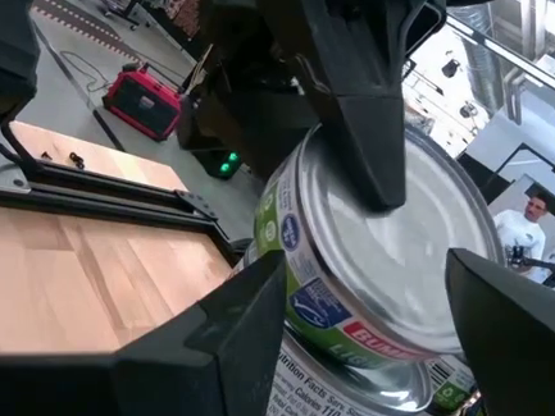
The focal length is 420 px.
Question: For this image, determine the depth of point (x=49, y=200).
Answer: approximately 47.5 cm

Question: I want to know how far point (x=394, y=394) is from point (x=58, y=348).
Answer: approximately 31.7 cm

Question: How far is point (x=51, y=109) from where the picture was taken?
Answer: approximately 258.1 cm

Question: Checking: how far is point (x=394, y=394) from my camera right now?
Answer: approximately 12.8 cm

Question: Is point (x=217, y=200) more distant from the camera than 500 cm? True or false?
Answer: false

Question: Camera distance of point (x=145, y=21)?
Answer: approximately 467.4 cm

